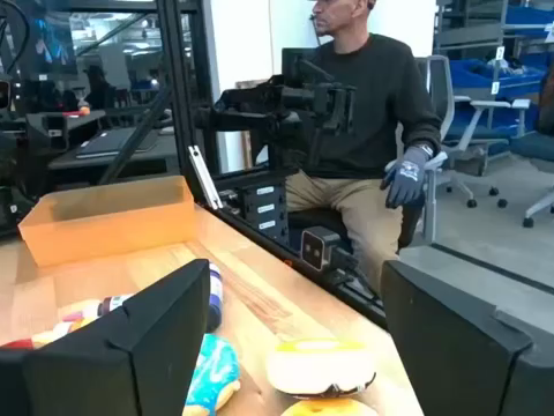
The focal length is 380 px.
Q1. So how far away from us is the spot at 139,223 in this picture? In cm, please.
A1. 57.0cm

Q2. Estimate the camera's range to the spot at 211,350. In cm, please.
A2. 31.8cm

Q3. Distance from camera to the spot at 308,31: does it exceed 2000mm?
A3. yes

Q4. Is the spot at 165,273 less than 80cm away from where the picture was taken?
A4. yes

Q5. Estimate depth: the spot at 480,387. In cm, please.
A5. 6.6cm

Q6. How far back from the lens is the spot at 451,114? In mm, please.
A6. 3138mm

